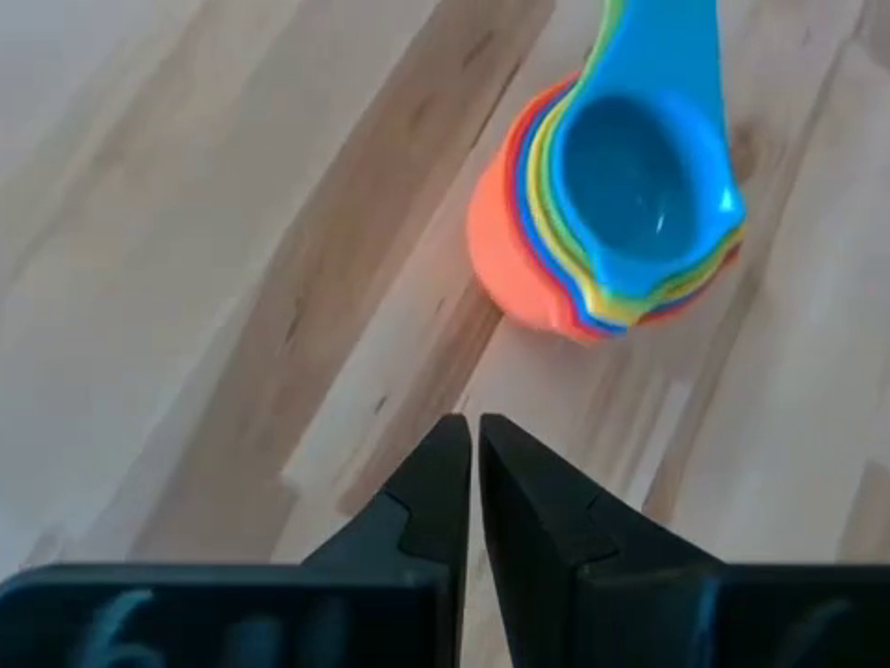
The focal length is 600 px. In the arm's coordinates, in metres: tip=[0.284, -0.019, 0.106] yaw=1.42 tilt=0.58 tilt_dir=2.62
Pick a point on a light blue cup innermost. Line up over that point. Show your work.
Light blue cup innermost: at (648, 197)
Spot straight below the gripper: (378, 449)
Gap right in the image ≈ 0.075 m
Gap up in the image ≈ 0.077 m
Image right, in the arm's axes = (cos(yaw), sin(yaw)) = (cos(1.42), sin(1.42)) = (0.150, 0.989)
Image up, in the arm's axes = (-sin(yaw), cos(yaw)) = (-0.989, 0.150)
Move = gap right × image right + gap up × image up = 0.075 × (0.150, 0.989) + 0.077 × (-0.989, 0.150) = (-0.065, 0.086) m
Target = tip + move = (0.284, -0.019) + (-0.065, 0.086) = (0.219, 0.067) m
Length of the move = √((-0.065)² + 0.086²) = 0.108 m
Already lined up (within 0.02 m)? 0.108 ≥ 0.02, so no
